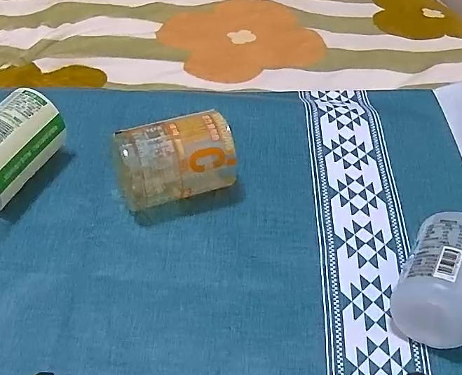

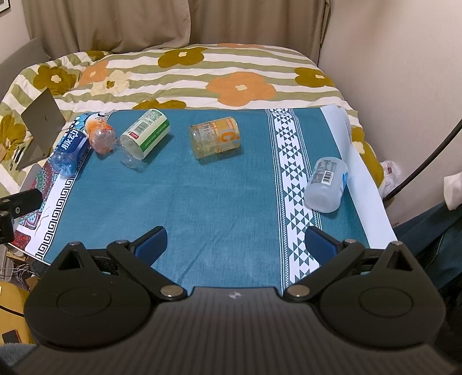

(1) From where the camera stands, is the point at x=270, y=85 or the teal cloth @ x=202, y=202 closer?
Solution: the teal cloth @ x=202, y=202
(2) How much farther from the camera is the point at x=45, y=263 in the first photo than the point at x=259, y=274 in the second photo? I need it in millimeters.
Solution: 76 mm
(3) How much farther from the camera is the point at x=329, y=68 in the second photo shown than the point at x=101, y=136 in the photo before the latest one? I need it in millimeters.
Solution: 718 mm
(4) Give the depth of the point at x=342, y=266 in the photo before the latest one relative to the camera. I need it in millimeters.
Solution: ~363 mm
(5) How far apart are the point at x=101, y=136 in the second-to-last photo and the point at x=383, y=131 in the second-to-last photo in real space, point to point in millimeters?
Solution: ~252 mm
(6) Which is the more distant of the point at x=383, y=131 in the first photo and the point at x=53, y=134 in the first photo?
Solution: the point at x=383, y=131 in the first photo
